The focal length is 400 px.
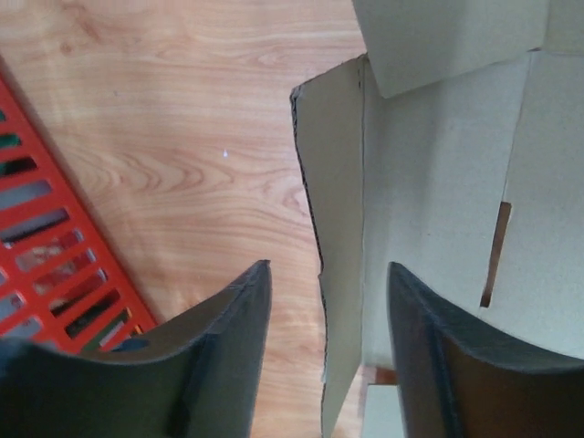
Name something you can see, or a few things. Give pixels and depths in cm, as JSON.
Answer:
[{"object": "red basket", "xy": [11, 229], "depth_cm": 21.6}]

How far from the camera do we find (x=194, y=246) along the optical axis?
0.25m

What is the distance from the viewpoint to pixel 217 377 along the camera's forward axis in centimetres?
8.0

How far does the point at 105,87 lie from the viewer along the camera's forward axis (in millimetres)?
225

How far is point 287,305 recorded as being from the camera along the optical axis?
0.798ft

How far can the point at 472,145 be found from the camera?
16.8 cm

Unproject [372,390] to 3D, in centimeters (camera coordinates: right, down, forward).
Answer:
(5.2, 10.9, 24.6)

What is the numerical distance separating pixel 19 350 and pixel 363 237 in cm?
17.7

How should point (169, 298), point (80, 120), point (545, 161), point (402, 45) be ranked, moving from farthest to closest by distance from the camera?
1. point (169, 298)
2. point (80, 120)
3. point (545, 161)
4. point (402, 45)

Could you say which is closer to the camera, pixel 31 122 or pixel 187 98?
pixel 187 98

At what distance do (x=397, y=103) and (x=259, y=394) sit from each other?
224 mm

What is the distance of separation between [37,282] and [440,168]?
21.5 centimetres

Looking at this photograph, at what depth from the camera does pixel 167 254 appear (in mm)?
261

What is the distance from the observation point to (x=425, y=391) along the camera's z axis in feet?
0.28

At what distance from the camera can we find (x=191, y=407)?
0.07 meters

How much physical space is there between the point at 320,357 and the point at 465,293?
4.07 inches

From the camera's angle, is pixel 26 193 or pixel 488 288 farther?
pixel 26 193

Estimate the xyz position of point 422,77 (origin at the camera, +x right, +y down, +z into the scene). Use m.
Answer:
(0.049, -0.053, 0.143)
